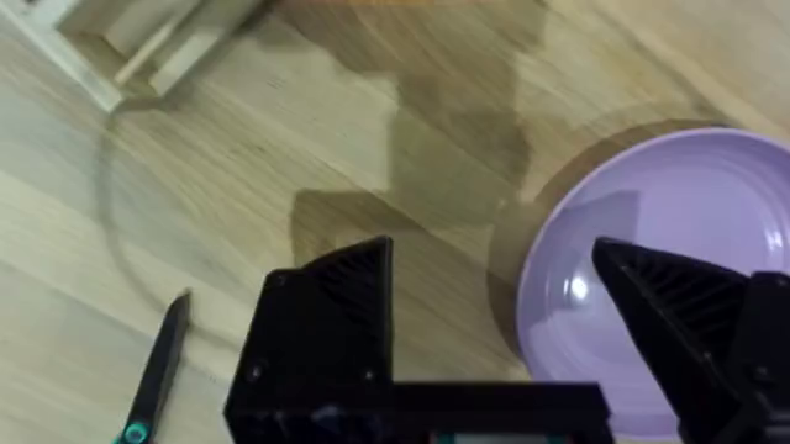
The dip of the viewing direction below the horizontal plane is 78°.
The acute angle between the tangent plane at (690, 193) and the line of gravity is 80°.
